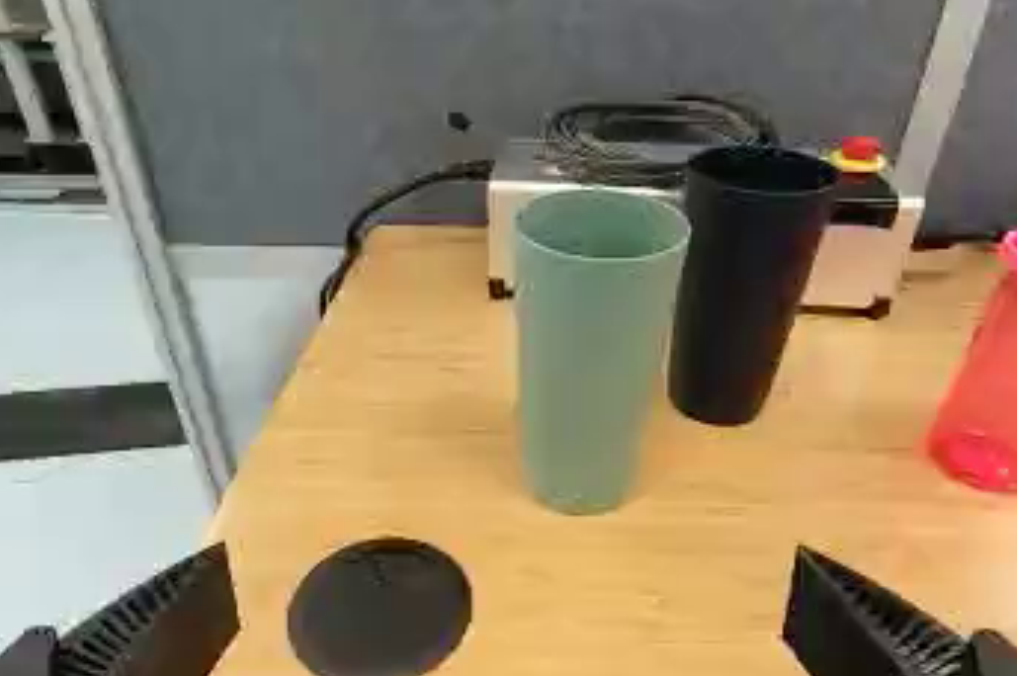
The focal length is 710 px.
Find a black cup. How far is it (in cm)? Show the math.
Position in the image: (745, 300)
Edge pixels: (685, 414), (775, 144)
Size in pixels = √((775 − 685)² + (414 − 144)²) = 285 px
Actual size ≈ 18.3 cm
Depth = focal length × actual size / size in pixels = 710 × 18.3 / 285 = 45.6 cm
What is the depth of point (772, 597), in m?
0.37
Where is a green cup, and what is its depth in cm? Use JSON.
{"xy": [597, 360], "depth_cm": 34.6}
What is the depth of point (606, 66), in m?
0.71
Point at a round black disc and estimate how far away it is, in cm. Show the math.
Position in the image: (383, 615)
Edge pixels: (289, 613), (472, 613)
Size in pixels = 472 − 289 = 183 px
Actual size ≈ 9.4 cm
Depth = focal length × actual size / size in pixels = 710 × 9.4 / 183 = 36.5 cm
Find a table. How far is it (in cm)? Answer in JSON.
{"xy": [680, 656], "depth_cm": 34.4}
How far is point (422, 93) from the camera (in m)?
0.74
